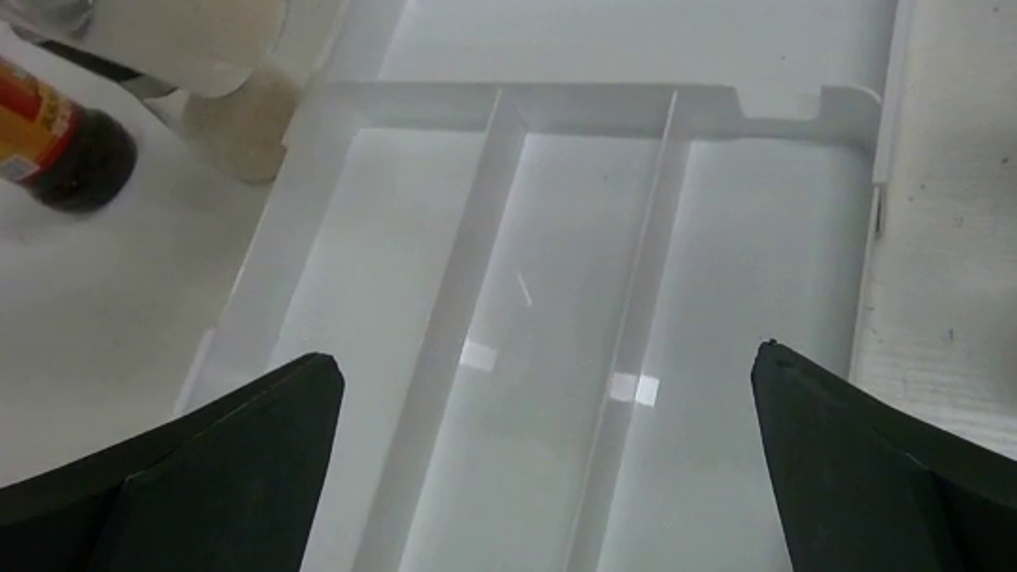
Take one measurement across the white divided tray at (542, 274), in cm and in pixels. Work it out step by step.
Physical span ≈ 26.4 cm
Opposite edges: (248, 260), (854, 336)
Apparent span = √((854 − 248)² + (336 − 260)²) = 611 px
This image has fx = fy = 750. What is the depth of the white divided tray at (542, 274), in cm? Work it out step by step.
Depth = focal length × physical span / apparent span = 750 × 26.4 / 611 = 32.4 cm
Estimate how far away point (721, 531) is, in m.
0.260
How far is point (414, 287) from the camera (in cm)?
34.3
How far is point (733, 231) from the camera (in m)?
0.300
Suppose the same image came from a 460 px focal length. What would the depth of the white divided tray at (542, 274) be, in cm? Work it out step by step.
Depth = focal length × physical span / apparent span = 460 × 26.4 / 611 = 19.9 cm
